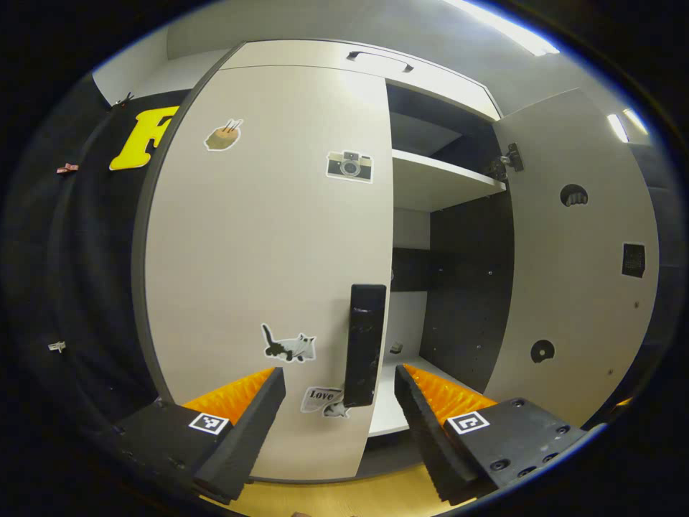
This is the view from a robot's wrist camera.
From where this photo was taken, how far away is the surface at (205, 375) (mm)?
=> approx. 179 millimeters
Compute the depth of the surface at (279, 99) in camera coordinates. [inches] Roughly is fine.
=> approx. 8 inches
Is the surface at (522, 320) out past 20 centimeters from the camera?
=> yes
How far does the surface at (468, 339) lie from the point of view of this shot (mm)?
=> approx. 399 millimeters
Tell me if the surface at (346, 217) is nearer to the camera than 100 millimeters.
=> no
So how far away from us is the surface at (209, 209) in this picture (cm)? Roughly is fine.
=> approx. 19 centimeters
